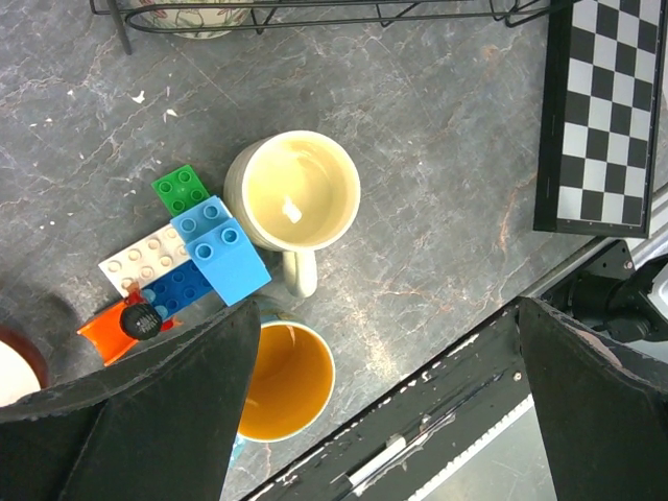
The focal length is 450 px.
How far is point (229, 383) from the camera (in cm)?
12.0
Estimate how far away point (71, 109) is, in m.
0.34
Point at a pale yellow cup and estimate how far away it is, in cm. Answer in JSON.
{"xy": [292, 188], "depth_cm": 41.4}
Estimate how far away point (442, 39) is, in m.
0.47
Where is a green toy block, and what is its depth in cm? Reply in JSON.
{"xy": [182, 192], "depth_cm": 34.4}
